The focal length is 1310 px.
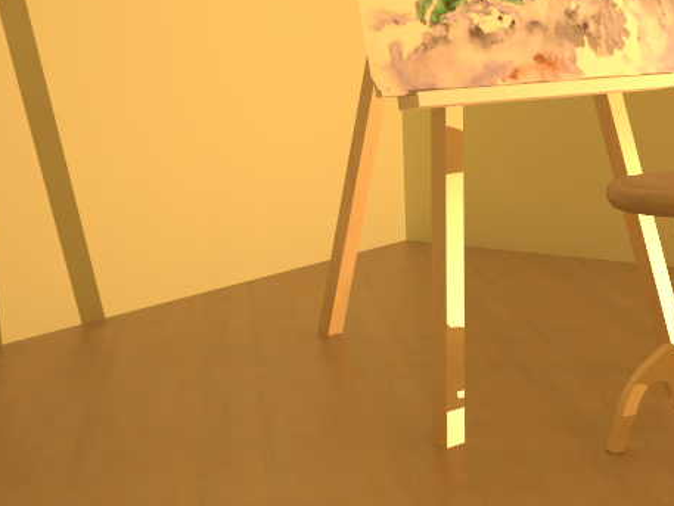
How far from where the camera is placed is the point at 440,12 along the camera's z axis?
272 centimetres

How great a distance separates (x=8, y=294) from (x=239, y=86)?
3.57 ft

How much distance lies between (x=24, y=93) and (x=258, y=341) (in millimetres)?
958

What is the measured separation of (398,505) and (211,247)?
82.7 inches

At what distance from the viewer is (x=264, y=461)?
8.94 feet

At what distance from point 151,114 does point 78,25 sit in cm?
37

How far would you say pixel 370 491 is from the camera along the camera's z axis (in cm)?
252

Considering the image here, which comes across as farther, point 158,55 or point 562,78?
point 158,55

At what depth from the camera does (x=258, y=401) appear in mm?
3139

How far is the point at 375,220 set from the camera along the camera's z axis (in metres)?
5.06

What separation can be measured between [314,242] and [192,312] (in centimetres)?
80

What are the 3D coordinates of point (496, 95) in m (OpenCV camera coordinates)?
(0.34, -0.34, 2.77)

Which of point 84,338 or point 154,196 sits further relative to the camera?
point 154,196

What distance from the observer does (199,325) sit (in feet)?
12.9

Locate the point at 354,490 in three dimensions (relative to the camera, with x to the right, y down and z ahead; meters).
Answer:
(0.04, 0.45, 2.53)

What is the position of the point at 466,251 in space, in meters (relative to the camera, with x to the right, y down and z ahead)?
(0.49, -0.01, 4.92)

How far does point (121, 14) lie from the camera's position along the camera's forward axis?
4.04 m

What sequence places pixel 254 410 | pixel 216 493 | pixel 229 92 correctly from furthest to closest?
pixel 229 92 → pixel 254 410 → pixel 216 493

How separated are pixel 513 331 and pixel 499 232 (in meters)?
1.28

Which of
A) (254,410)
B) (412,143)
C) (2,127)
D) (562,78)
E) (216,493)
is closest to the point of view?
(216,493)

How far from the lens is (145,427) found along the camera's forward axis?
2999 mm

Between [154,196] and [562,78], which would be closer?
[562,78]

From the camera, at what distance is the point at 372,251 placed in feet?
16.4
